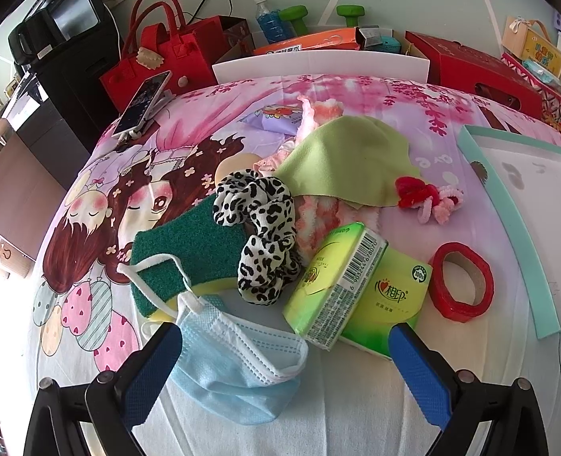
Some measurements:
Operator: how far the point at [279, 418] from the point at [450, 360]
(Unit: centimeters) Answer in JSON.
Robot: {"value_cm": 11.9}
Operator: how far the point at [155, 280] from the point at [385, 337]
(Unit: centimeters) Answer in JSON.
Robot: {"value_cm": 15.2}
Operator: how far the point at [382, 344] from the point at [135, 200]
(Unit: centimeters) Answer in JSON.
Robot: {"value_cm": 28.1}
